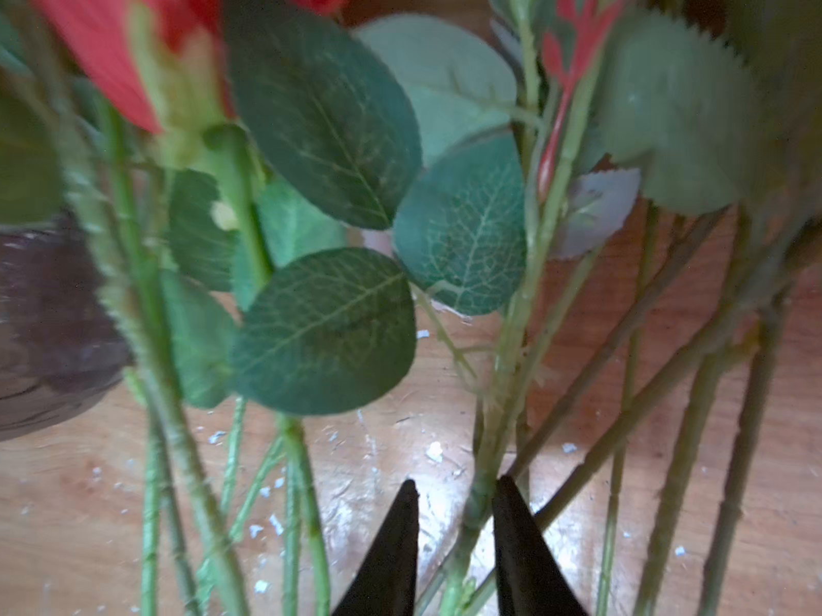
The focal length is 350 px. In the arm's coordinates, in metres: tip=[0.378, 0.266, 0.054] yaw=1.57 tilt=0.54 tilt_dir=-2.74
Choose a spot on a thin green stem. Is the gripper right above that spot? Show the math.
Thin green stem: pixel (714, 580)
Spot straight below the gripper: (455, 494)
Error right in the picture ≈ 0.079 m
Error up in the picture ≈ -0.039 m
Picture right, in the arm's axes = (cos(yaw), sin(yaw)) = (cos(1.57), sin(1.57)) = (0.001, 1.000)
Picture up, in the arm's axes = (-sin(yaw), cos(yaw)) = (-1.000, 0.001)
Move = error right × picture right + error up × picture up = 0.079 × (0.001, 1.000) + (-0.039) × (-1.000, 0.001) = (0.039, 0.079) m
New position = tip + move = (0.378, 0.266) + (0.039, 0.079) = (0.417, 0.345) m
Length of the move = √(0.039² + 0.079²) = 0.088 m
Lined up (within 0.02 m)? 0.088 ≥ 0.02, so no
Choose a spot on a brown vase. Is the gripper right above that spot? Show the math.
Brown vase: pixel (54, 355)
Spot straight below the gripper: (455, 494)
Error right in the picture ≈ -0.156 m
Error up in the picture ≈ 0.032 m
Picture right, in the arm's axes = (cos(yaw), sin(yaw)) = (cos(1.57), sin(1.57)) = (0.001, 1.000)
Picture up, in the arm's axes = (-sin(yaw), cos(yaw)) = (-1.000, 0.001)
Move = error right × picture right + error up × picture up = -0.156 × (0.001, 1.000) + 0.032 × (-1.000, 0.001) = (-0.032, -0.156) m
New position = tip + move = (0.378, 0.266) + (-0.032, -0.156) = (0.346, 0.110) m
Length of the move = √((-0.032)² + (-0.156)²) = 0.159 m
Lined up (within 0.02 m)? 0.159 ≥ 0.02, so no
